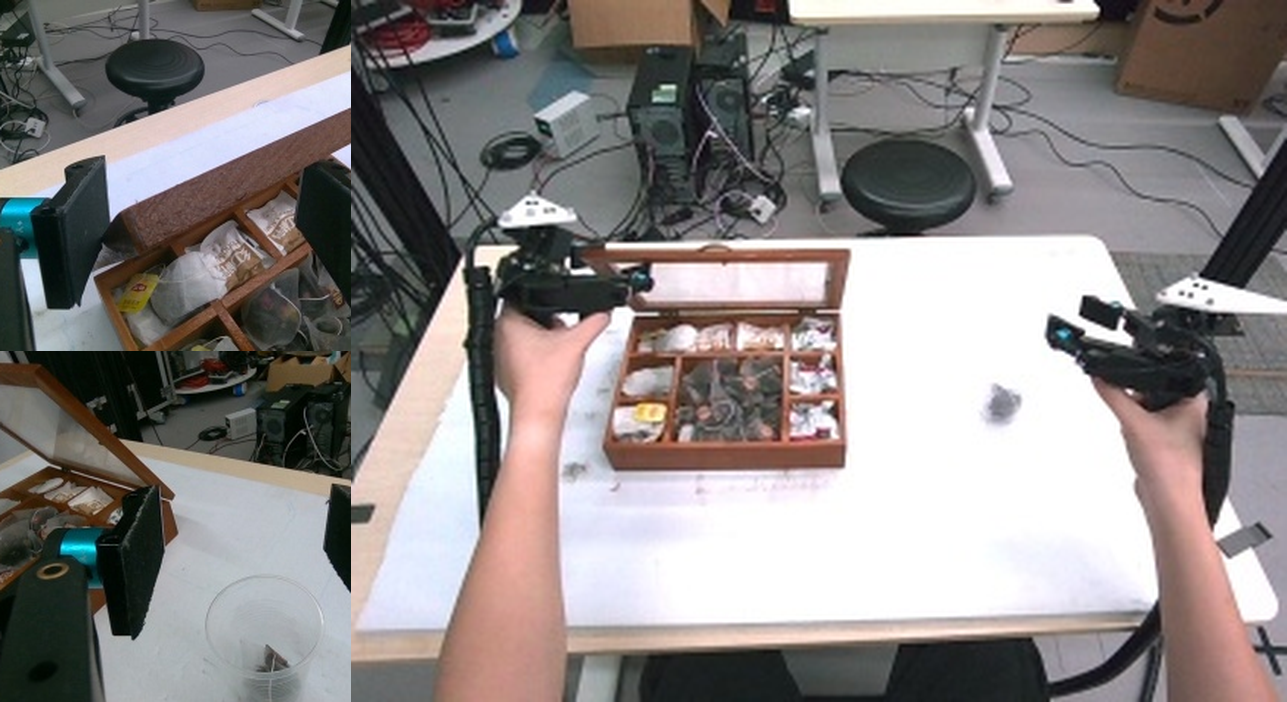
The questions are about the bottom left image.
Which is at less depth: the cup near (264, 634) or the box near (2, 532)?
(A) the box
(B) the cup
B
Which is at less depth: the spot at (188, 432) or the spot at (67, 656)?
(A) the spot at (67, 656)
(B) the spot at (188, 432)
A
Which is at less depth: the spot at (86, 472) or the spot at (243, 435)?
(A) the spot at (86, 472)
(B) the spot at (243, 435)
A
